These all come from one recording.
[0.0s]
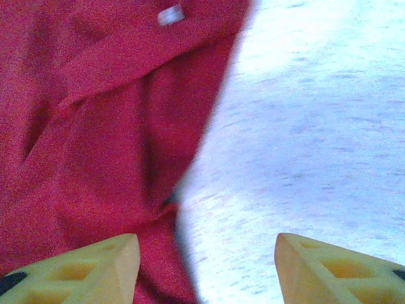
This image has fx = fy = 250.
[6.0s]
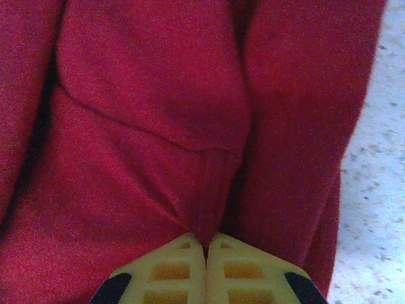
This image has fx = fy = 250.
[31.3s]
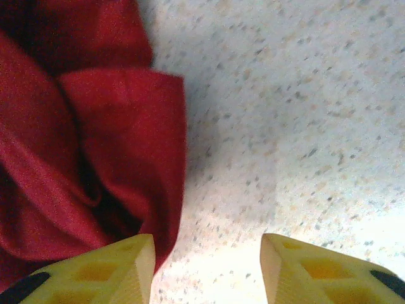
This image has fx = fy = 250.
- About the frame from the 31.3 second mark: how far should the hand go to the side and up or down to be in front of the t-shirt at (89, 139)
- 6.2cm to the left; 2.2cm up
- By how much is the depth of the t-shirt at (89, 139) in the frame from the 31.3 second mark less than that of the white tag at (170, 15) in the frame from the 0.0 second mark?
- 6.0cm
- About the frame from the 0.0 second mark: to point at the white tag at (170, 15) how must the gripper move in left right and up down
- 2.8cm to the left; 8.5cm up
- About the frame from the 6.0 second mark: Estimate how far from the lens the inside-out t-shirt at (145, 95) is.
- 10.5cm
